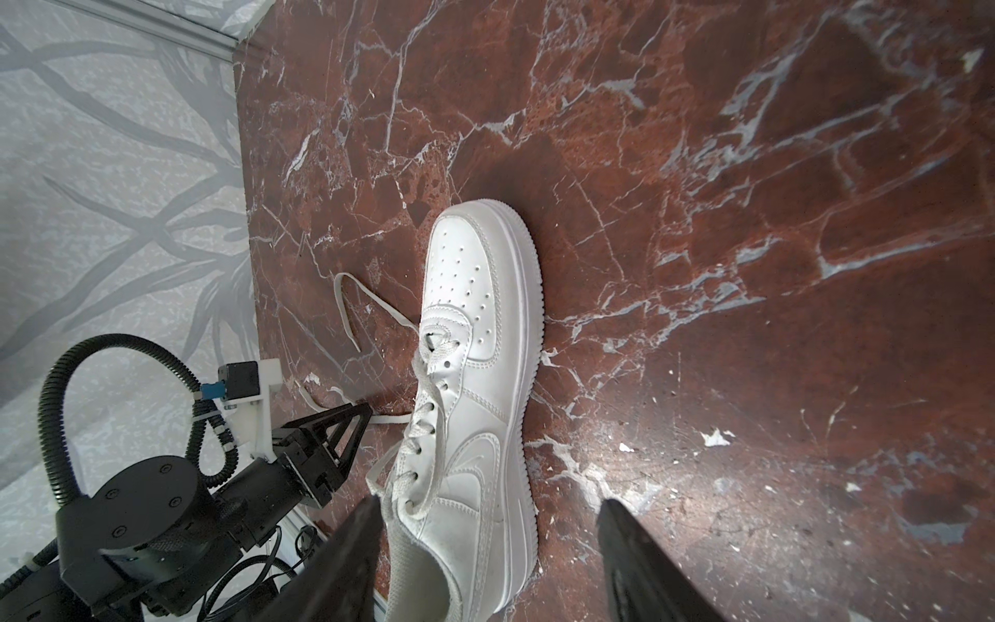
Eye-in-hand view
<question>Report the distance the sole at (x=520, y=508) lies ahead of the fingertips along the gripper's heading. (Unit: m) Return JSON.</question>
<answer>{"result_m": 0.11}</answer>
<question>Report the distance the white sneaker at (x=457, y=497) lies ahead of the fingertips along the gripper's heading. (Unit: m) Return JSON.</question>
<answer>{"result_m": 0.08}</answer>
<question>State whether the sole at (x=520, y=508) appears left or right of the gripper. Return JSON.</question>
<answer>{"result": "right"}</answer>
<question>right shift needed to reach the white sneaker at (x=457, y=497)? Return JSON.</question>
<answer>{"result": false}</answer>
